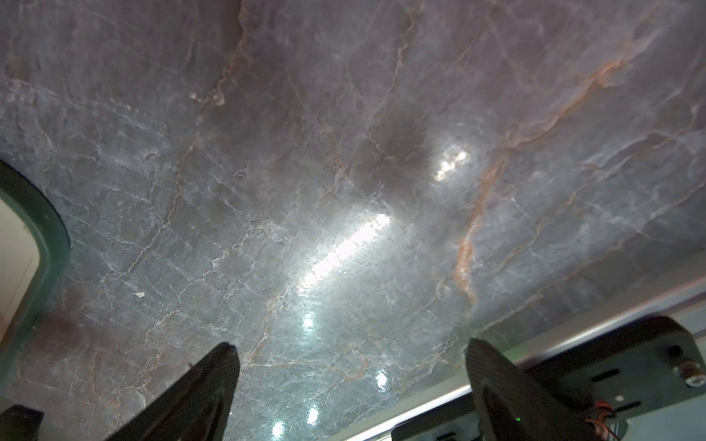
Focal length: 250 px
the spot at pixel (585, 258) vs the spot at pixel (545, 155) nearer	the spot at pixel (545, 155)
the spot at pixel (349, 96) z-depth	10.2 cm
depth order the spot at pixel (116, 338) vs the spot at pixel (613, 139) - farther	the spot at pixel (116, 338)
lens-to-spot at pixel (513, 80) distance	9.7 cm
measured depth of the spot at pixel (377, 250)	13.3 cm
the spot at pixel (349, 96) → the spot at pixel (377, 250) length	7.2 cm
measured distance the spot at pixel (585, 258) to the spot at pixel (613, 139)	5.8 cm
